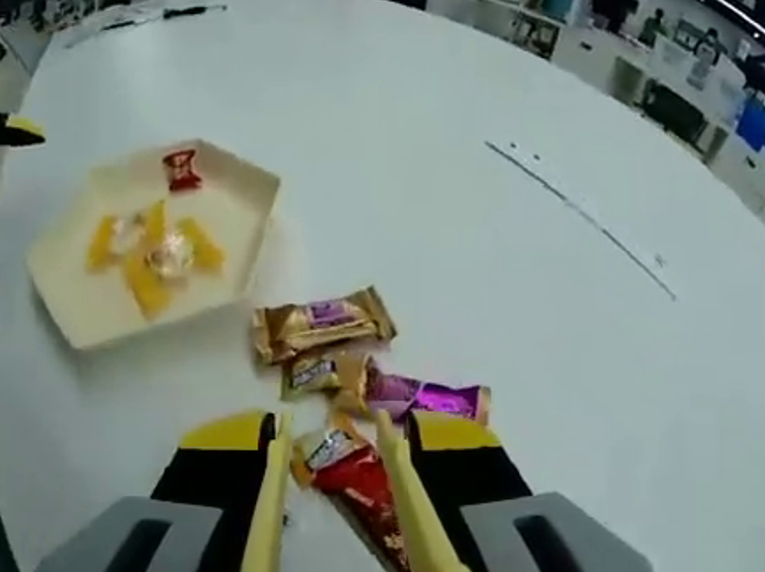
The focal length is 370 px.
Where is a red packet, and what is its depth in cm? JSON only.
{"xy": [182, 175], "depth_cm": 31.1}
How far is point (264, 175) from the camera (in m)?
0.294
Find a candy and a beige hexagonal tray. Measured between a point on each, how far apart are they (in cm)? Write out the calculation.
Candy: at (292, 329), depth: about 21.3 cm
Beige hexagonal tray: at (92, 308), depth: about 22.3 cm
Offset in the image plane: about 15.1 cm
Depth offset = 22.3 - 21.3 = 1.0 cm
Straight-line distance = sqrt(offset in the image plane^2 + depth offset^2) = sqrt(15.1^2 + 1.0^2) = 15.1 cm
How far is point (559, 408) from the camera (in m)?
0.201
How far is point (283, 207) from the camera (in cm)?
31.7
